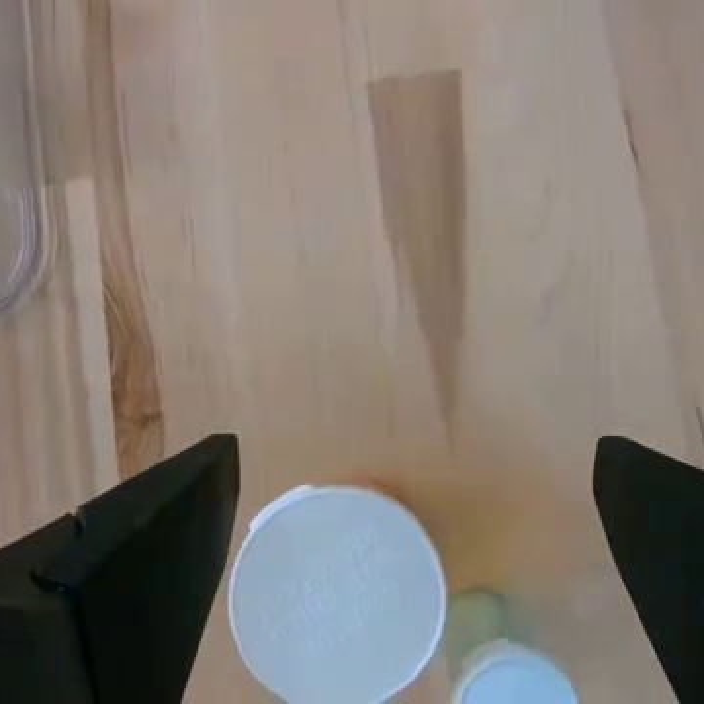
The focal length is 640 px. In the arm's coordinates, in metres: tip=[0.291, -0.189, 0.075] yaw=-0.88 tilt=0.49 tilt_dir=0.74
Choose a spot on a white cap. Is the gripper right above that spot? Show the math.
White cap: at (509, 675)
Spot straight below the gripper: (411, 458)
Gap right in the picture ≈ 0.025 m
Gap up in the picture ≈ -0.059 m
Picture right, in the arm's axes = (cos(yaw), sin(yaw)) = (cos(-0.88), sin(-0.88)) = (0.637, -0.771)
Picture up, in the arm's axes = (-sin(yaw), cos(yaw)) = (0.771, 0.637)
Move = gap right × picture right + gap up × picture up = 0.025 × (0.637, -0.771) + (-0.059) × (0.771, 0.637) = (-0.030, -0.057) m
Target = tip + move = (0.291, -0.189) + (-0.030, -0.057) = (0.261, -0.246) m
Distance to move = √((-0.030)² + (-0.057)²) = 0.064 m
Lined up (within 0.02 m)? 0.064 ≥ 0.02, so no
